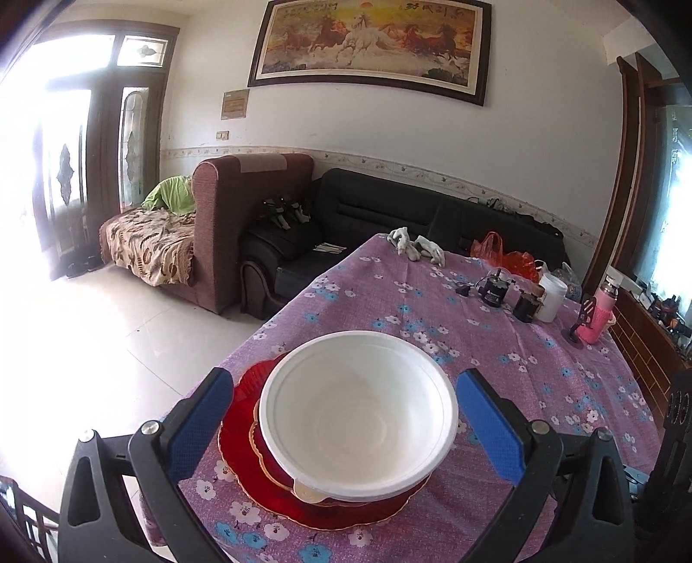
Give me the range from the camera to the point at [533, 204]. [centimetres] 148.0 centimetres.
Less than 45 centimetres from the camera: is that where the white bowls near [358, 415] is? Yes.
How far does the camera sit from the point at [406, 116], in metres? 1.528 metres.
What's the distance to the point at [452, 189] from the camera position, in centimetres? 166.3 centimetres.
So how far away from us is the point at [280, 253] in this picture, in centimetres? 135.8 centimetres.
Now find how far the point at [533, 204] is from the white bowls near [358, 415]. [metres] 1.979 metres.
